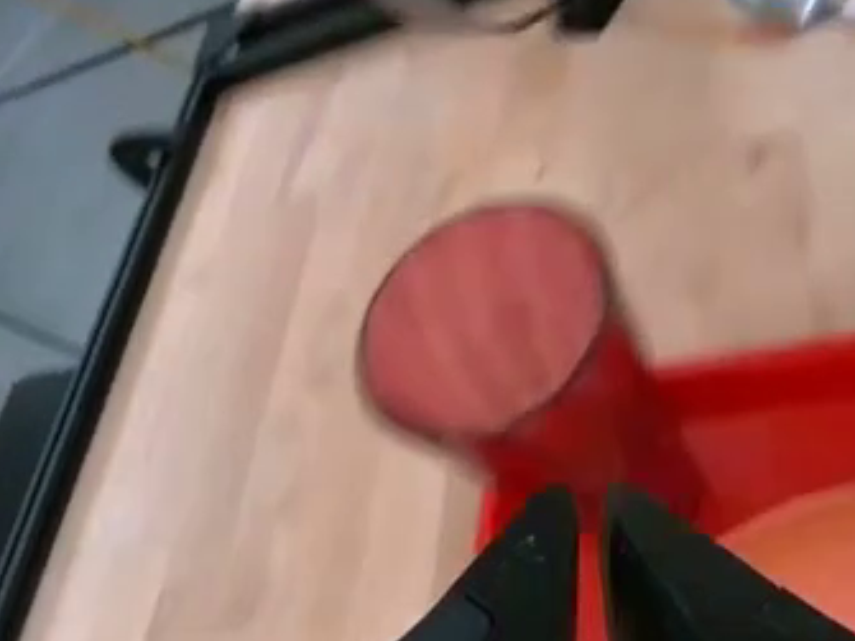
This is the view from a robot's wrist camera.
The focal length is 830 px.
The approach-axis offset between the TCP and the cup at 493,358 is 7.6 inches.
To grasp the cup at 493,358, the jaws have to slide left.
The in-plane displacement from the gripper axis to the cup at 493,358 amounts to 0.7 inches left and 1.5 inches down.
